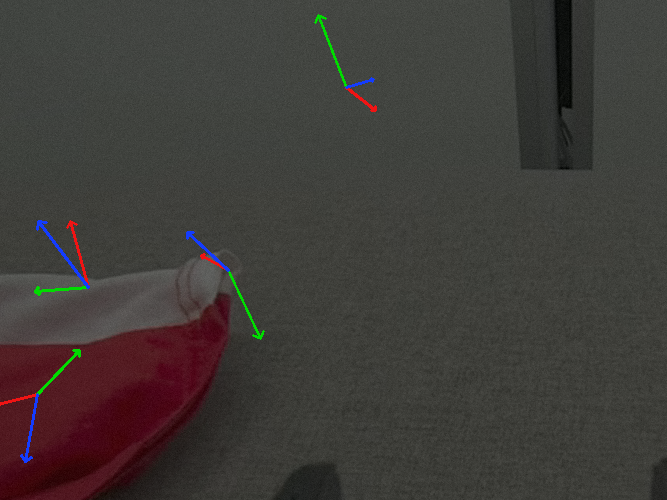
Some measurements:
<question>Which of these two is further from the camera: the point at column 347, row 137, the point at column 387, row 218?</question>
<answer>The point at column 347, row 137</answer>
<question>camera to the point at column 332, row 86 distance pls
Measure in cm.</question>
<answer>74.5 centimeters</answer>
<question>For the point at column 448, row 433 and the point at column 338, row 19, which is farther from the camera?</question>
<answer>The point at column 338, row 19</answer>
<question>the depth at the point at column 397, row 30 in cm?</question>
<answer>70.8 centimeters</answer>
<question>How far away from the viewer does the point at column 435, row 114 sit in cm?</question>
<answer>72.9 centimeters</answer>
